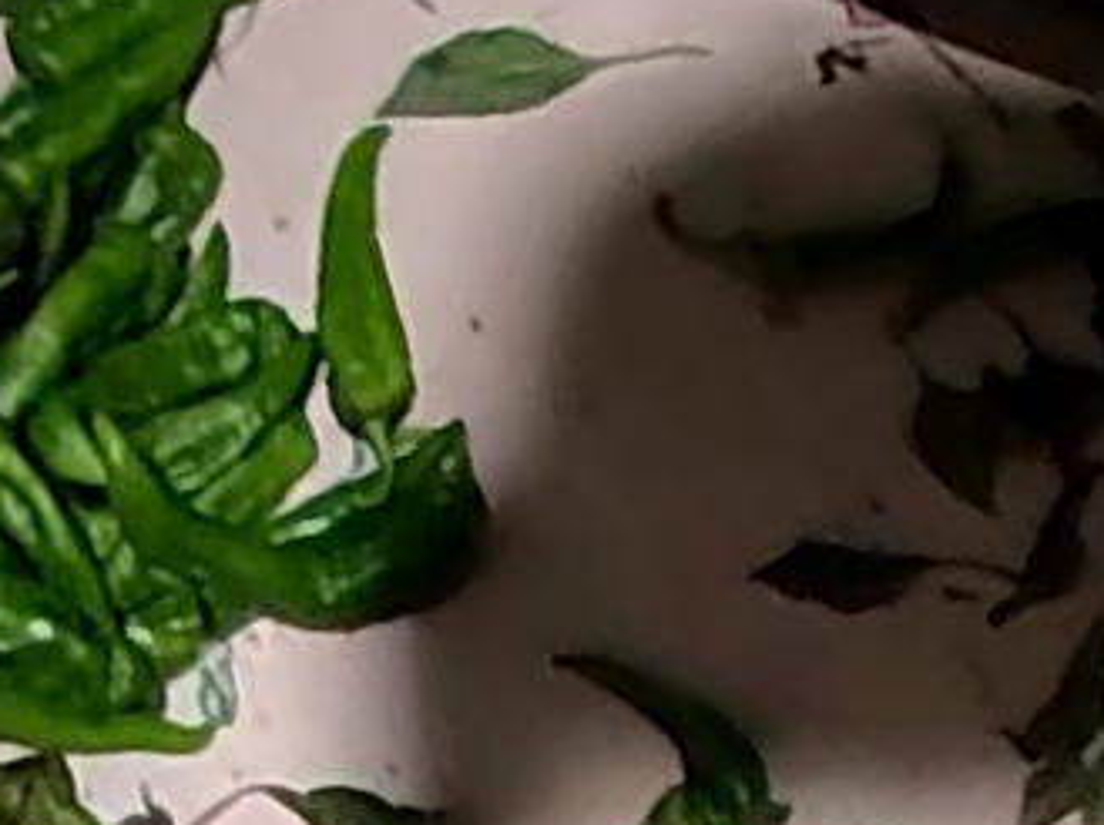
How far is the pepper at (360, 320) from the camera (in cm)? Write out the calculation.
Edges: (350, 139), (385, 476)
True span ≈ 10.1 cm
Apparent span = √((385 − 350)² + (476 − 139)²) = 339 px
Focal length ≈ 1930 px
Distance = focal length × true span / apparent span = 1930 × 10.1 / 339 = 57.5 cm
